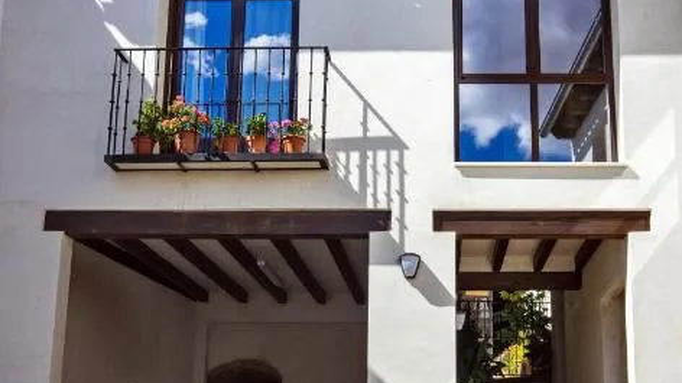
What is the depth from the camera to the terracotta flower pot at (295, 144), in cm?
757.0
